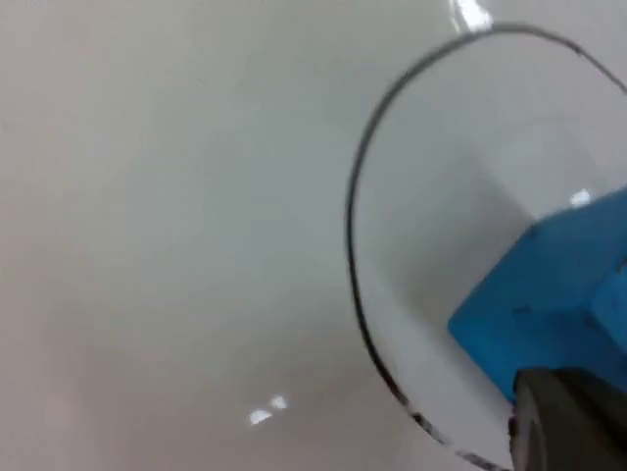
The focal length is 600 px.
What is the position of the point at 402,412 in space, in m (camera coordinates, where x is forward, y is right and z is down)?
(0.164, 0.023, 0.045)

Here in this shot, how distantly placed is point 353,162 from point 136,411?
0.291 feet

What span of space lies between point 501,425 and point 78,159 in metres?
0.135

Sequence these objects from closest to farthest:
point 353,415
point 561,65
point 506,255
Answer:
1. point 353,415
2. point 506,255
3. point 561,65

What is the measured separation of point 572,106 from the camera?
0.209m

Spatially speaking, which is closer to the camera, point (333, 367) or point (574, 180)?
point (333, 367)

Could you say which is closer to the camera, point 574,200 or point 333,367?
point 333,367

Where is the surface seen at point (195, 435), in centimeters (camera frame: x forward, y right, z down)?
(14.5, -2.9, 4.5)

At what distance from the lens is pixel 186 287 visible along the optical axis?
0.151 meters

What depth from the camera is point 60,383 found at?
0.452 feet

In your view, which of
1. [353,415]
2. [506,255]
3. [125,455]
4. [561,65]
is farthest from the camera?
[561,65]

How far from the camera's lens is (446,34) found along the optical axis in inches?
7.73

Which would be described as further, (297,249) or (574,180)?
(574,180)

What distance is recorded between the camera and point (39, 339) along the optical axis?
0.453 feet

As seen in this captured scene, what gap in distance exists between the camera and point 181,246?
15.3 centimetres

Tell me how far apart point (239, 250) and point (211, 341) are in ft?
0.081

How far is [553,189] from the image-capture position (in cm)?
19.8

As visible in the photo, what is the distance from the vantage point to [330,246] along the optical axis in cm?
16.7

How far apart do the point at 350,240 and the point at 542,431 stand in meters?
0.085

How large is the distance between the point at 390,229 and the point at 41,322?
0.094 meters

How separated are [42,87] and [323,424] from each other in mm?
110

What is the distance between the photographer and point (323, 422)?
15.6 centimetres

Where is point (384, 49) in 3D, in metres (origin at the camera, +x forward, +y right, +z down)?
(0.187, 0.021, -0.061)
